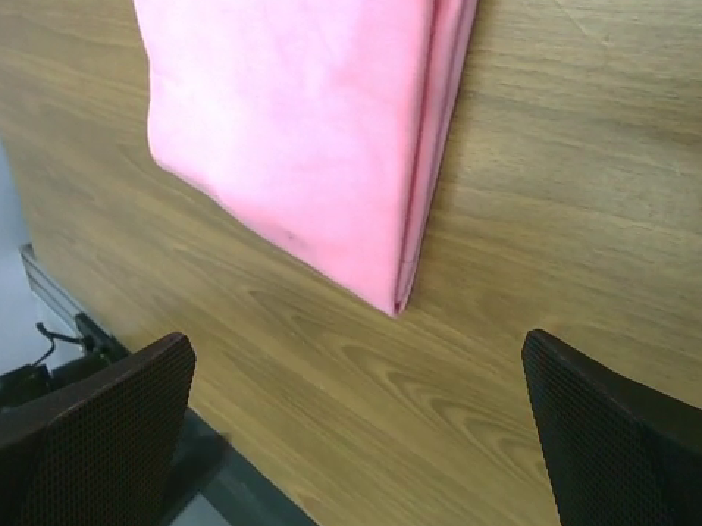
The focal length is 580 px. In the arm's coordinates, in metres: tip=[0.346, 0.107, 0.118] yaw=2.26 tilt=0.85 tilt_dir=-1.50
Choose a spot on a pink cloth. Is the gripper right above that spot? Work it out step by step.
Pink cloth: pixel (306, 34)
Going straight down, the gripper lands at: (544, 239)
Gap right in the image ≈ -0.098 m
Gap up in the image ≈ 0.071 m
Image right, in the arm's axes = (cos(yaw), sin(yaw)) = (cos(2.26), sin(2.26)) = (-0.636, 0.772)
Image up, in the arm's axes = (-sin(yaw), cos(yaw)) = (-0.772, -0.636)
Move = gap right · image right + gap up · image up = -0.098 · (-0.636, 0.772) + 0.071 · (-0.772, -0.636) = (0.008, -0.121) m
Target = tip + move = (0.346, 0.107) + (0.008, -0.121) = (0.354, -0.014) m
Length of the move = √(0.008² + (-0.121)²) = 0.121 m
Lined up (within 0.02 m)? 0.121 ≥ 0.02, so no
